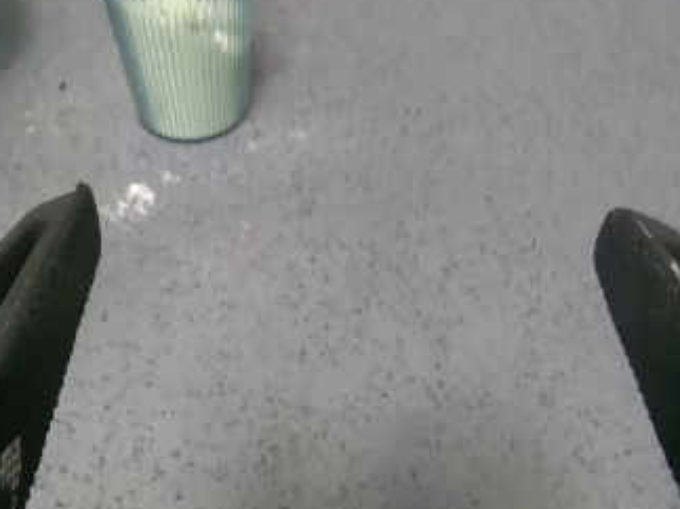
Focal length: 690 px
Query: need distance the point at (340,417) to the point at (672,93)
Give it in inches.
Result: 13.6
Query: Who's closer to the camera, the point at (672,93) or the point at (617,505)?
Result: point at (617,505)
Query: Is the point at (350,312) farther from the camera than the point at (567,34)? Answer yes or no.
Result: no
Query: In terms of distance from the camera, does the point at (230,51) exceed the point at (340,417)? Answer yes or no.
Result: yes
Query: How far off is the point at (230,51) from the point at (596,11)? Give it in inches.
Result: 12.6
Query: Guess how far the point at (596,11) is from the lens. Give it in inches.
Result: 22.0
